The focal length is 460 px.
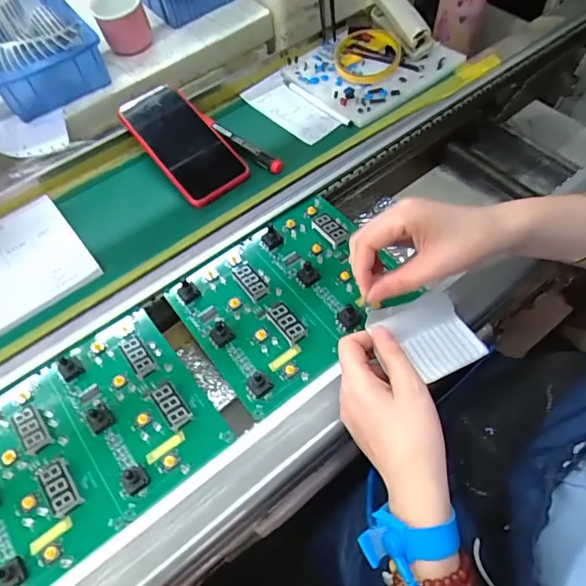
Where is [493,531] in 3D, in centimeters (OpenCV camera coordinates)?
(17.1, 20.4, 39.0)

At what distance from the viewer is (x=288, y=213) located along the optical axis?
0.497m

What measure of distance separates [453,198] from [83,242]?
0.479 m

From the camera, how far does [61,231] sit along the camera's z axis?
1.594ft

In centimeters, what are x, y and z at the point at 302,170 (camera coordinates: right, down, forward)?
(1.1, -13.7, 51.0)

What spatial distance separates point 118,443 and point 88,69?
0.433m

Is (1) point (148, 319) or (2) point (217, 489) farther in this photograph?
(1) point (148, 319)

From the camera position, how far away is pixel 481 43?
0.728m

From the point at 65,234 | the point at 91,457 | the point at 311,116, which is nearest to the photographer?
the point at 91,457

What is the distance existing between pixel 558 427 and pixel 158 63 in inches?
22.80

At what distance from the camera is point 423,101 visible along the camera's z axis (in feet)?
1.823

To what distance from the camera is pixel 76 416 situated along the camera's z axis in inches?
15.36

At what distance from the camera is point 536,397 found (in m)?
0.444

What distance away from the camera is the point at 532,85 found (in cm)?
66.4

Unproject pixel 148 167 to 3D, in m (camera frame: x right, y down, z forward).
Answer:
(-0.171, -0.149, 0.539)

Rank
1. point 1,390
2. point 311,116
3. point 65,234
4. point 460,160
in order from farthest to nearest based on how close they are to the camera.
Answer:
point 460,160 > point 311,116 > point 65,234 > point 1,390

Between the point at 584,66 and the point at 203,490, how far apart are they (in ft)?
2.759

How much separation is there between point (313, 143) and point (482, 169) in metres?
0.237

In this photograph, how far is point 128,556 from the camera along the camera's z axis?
0.324 meters

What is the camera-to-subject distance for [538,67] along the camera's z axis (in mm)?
635

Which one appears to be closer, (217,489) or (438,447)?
(438,447)

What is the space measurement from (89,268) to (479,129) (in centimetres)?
55.5

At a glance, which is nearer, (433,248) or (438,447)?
(438,447)
